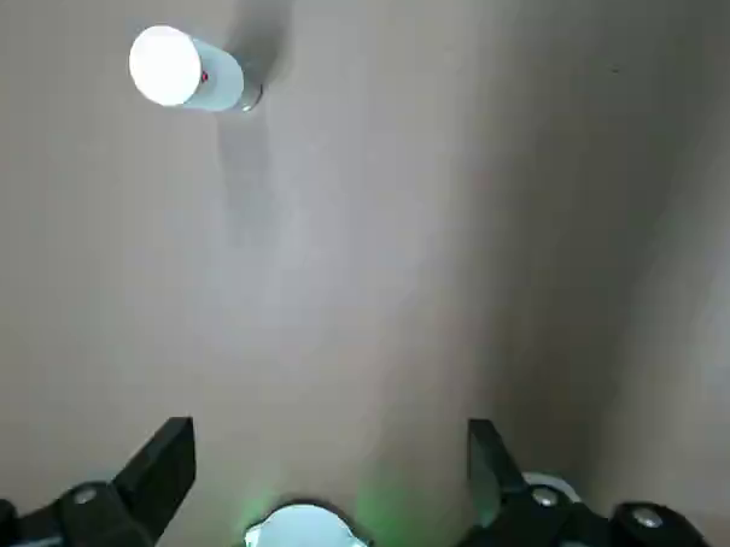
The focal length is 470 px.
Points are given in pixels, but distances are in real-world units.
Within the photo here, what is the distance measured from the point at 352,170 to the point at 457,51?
0.573 ft

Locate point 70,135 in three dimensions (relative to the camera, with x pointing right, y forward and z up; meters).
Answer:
(-0.361, 0.565, 0.170)

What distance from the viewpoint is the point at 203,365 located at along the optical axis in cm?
64.5

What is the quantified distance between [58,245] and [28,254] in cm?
4.7

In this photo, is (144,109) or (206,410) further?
(206,410)

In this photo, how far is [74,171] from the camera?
577 millimetres

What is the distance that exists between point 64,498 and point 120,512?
1.4 centimetres

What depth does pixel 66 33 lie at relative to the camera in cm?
53.2

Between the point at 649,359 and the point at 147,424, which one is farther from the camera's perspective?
the point at 147,424

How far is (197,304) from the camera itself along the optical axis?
2.031 feet

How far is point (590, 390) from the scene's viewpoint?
24.47 inches

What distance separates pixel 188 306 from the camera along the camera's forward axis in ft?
2.038

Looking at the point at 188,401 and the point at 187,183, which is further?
the point at 188,401

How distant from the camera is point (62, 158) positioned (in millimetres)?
574

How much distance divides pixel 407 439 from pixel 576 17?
55.8 centimetres

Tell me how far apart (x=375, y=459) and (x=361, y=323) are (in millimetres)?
213

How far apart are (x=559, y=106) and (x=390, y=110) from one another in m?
0.189

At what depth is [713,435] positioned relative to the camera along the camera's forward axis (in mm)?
629

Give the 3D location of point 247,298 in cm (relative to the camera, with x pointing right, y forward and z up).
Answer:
(-15.4, 61.3, -3.3)

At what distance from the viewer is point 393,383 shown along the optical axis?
63.6 centimetres

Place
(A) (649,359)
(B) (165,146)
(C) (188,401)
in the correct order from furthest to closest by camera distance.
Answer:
(C) (188,401) → (A) (649,359) → (B) (165,146)

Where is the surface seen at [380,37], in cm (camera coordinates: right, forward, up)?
(1.7, 51.5, 26.0)

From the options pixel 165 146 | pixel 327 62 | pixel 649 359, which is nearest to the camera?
pixel 327 62
